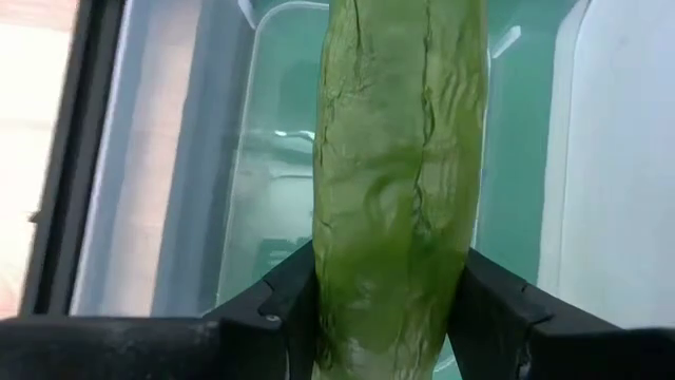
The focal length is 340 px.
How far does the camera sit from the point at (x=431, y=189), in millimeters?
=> 77 mm
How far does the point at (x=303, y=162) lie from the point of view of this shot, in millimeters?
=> 167 mm
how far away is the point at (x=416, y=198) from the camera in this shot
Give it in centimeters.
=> 7.7 cm
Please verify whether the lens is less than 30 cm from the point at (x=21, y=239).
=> Yes
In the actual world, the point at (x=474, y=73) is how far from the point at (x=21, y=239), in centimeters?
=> 20.4 cm
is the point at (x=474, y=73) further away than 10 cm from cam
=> No
